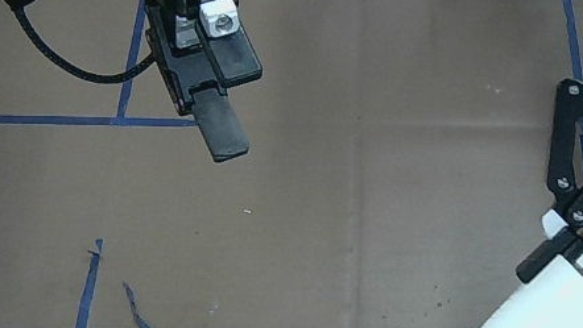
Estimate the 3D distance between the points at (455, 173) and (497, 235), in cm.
8.3
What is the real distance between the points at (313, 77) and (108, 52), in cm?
22.7
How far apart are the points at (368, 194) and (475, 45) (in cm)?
22.8
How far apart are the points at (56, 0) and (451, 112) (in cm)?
46.7
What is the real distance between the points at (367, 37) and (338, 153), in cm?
15.7
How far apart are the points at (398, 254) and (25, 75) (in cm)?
45.3
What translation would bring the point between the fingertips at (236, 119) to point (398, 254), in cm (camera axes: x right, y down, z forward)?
7.5, 9.7, 40.1
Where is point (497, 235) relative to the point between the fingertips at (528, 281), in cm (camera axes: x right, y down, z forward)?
1.6, -0.9, 42.7
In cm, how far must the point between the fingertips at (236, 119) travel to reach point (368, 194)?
43.9
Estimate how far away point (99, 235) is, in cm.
89.9
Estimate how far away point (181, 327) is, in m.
0.854
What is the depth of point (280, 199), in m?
0.925
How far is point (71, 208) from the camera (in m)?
0.906
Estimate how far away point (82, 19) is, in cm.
102.8
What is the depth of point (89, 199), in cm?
91.4
